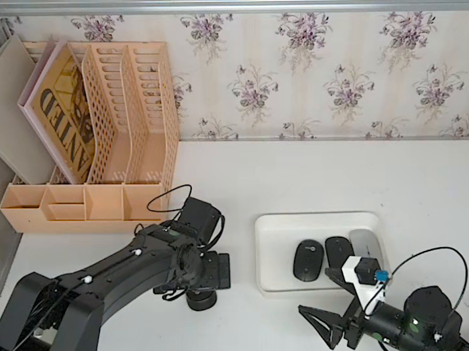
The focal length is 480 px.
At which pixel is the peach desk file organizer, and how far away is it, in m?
(85, 135), 1.066 m
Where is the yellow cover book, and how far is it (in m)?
(59, 105), 0.966 m
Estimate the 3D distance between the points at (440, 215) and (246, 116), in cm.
52.3
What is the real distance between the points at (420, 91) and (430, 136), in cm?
15.2
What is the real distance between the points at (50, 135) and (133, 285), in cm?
49.6
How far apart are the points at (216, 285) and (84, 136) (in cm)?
48.1
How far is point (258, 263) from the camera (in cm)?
100.3
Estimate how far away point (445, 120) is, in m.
1.237
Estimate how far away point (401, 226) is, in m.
1.069
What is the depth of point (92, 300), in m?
0.480
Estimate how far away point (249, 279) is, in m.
0.984
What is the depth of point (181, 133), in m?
1.244
